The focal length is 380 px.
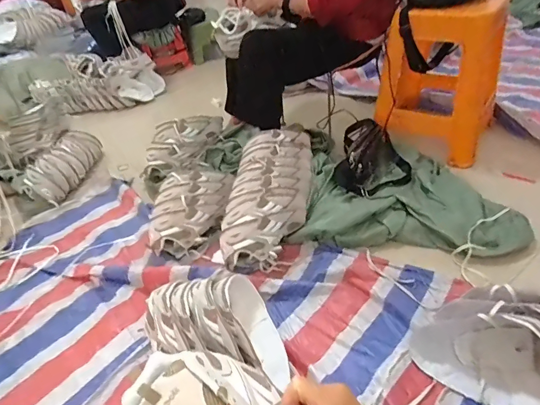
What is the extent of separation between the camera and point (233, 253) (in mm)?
956

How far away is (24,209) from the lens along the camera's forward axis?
129.4cm

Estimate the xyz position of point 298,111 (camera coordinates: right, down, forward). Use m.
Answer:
(0.144, -0.454, 1.886)

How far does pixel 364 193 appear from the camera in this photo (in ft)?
3.889

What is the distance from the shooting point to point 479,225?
102.3 cm

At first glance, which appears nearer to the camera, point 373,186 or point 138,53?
point 373,186

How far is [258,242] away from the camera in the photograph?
0.972 meters

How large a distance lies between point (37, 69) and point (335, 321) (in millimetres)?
2010

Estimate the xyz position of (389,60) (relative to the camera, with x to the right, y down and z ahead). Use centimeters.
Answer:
(37.9, -44.9, 120.2)

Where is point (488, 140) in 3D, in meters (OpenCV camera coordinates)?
(0.716, -0.203, 1.242)

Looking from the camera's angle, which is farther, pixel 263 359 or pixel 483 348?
pixel 263 359

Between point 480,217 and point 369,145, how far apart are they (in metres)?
0.359

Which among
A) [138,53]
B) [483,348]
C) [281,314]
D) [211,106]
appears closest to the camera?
[483,348]

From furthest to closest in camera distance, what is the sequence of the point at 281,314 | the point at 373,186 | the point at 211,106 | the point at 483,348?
the point at 211,106 → the point at 373,186 → the point at 281,314 → the point at 483,348

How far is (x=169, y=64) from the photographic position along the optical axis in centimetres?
217.5

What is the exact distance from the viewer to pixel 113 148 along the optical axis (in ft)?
5.181

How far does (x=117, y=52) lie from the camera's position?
211.5cm

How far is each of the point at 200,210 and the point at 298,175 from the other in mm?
309

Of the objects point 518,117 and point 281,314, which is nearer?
point 281,314

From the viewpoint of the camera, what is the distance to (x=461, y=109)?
118.1 centimetres

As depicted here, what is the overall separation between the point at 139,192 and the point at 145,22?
3.872ft

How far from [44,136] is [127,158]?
1.013 feet

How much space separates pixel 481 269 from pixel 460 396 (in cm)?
32.7
